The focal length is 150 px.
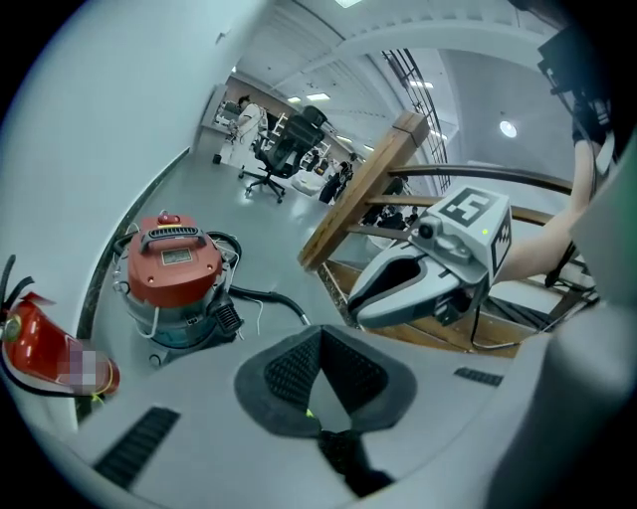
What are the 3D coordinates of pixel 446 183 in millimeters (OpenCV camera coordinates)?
(4566, -2519, 4118)

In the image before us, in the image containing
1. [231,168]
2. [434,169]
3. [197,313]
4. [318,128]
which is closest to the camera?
[197,313]

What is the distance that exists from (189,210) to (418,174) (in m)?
1.503

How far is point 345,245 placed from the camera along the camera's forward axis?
7.973 ft

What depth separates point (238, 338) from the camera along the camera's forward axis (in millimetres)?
559

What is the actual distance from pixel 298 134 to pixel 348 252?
1713mm

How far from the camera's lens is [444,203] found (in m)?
0.144

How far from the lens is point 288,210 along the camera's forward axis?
6.091 ft

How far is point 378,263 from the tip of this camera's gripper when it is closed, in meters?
0.100

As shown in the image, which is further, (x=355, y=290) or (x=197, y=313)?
(x=197, y=313)

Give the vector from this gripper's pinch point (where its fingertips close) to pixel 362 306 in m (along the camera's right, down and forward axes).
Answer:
(0.034, -0.002, 0.025)

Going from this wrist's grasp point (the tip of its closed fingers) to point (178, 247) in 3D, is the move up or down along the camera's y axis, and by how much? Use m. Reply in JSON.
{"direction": "up", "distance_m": 0.067}

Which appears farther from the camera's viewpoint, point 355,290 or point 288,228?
point 288,228

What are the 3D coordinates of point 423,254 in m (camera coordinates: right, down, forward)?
(0.119, 0.002, 0.151)

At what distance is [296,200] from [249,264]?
1688mm

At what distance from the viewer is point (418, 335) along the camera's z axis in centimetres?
65.3

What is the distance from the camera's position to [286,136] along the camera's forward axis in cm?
133.3

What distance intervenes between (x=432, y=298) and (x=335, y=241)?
94.6 cm

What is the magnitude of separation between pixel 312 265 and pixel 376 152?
2.963 ft

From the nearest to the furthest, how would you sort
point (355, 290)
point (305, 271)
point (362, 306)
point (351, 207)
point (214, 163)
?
point (362, 306) → point (355, 290) → point (351, 207) → point (305, 271) → point (214, 163)

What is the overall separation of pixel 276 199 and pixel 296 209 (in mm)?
305

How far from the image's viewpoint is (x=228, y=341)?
1.717ft

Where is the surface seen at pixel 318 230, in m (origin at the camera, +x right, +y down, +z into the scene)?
(0.001, -0.169, 1.071)

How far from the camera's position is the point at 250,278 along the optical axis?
0.821 metres

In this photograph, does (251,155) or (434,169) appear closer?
(434,169)

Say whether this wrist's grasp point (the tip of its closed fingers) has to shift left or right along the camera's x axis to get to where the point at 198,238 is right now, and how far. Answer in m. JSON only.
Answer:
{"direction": "left", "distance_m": 0.282}

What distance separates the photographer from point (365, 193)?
0.829m
